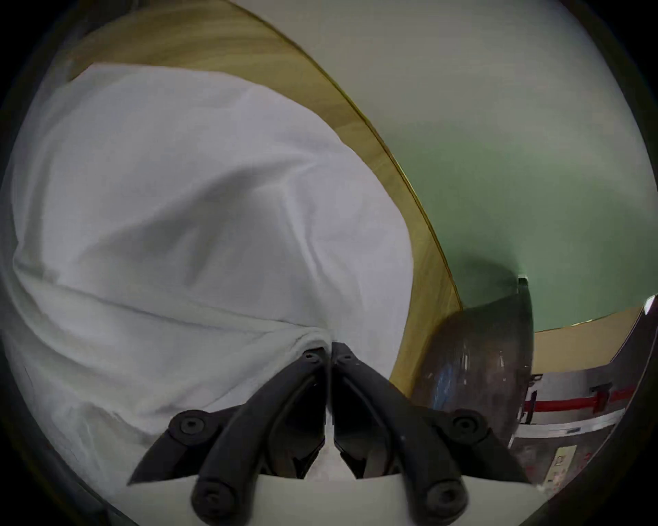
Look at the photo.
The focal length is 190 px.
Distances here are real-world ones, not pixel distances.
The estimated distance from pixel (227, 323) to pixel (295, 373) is 4.6 cm.
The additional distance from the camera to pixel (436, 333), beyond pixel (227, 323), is 16.3 cm.
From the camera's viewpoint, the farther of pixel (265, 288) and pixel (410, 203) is pixel (410, 203).
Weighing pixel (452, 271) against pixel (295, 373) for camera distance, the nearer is pixel (295, 373).
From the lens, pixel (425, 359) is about 21.8 cm away.
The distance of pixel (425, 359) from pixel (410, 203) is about 22.6 cm.
